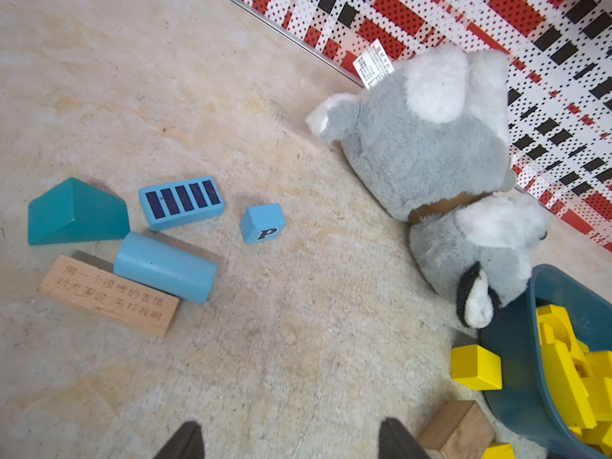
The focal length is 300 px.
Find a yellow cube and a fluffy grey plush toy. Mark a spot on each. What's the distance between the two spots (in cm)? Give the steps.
Yellow cube: pixel (476, 365), depth ~ 27.3 cm
Fluffy grey plush toy: pixel (420, 131), depth ~ 25.6 cm
Difference across the image ~ 20.1 cm
Depth difference = 27.3 - 25.6 = 1.7 cm
Distance = sqrt(difference across the image**2 + depth difference**2) = sqrt(20.1**2 + 1.7**2) = 20.2 cm
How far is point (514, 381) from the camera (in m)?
0.269
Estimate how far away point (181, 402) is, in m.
0.195
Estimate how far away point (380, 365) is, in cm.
26.6
